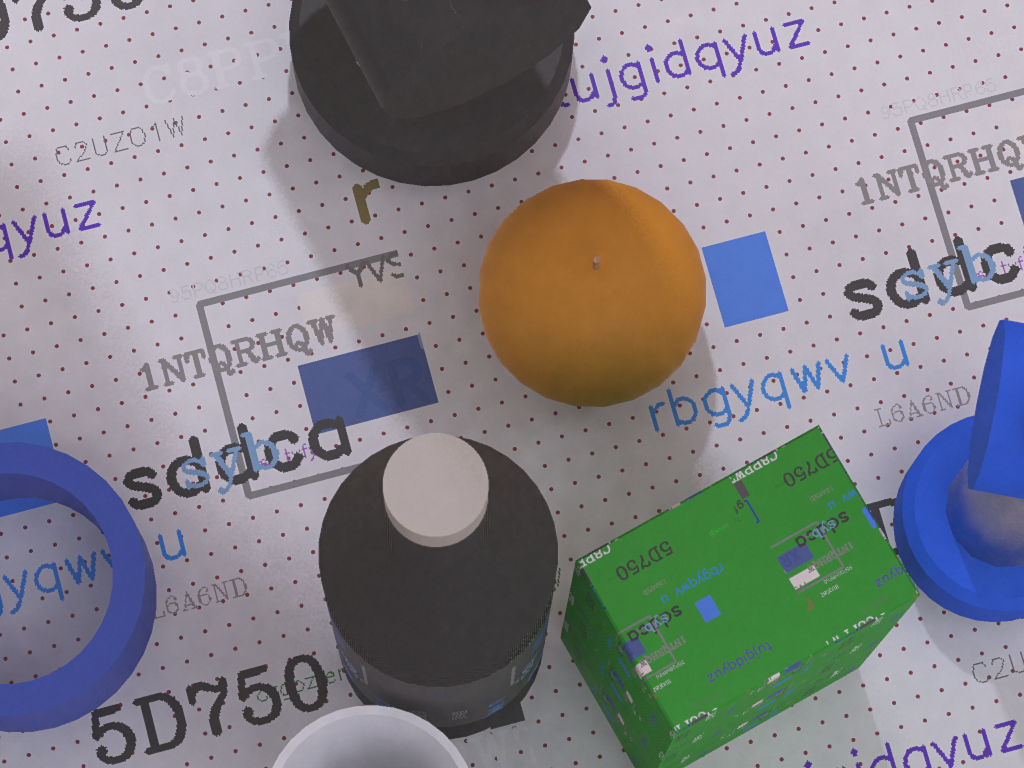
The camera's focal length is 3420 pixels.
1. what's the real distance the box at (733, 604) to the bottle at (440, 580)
11 cm
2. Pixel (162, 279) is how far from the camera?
129 cm
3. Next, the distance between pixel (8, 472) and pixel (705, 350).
26 cm
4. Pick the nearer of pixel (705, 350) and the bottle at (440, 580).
the bottle at (440, 580)
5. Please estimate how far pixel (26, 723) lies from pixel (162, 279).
18 cm
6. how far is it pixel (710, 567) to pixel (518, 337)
16 cm
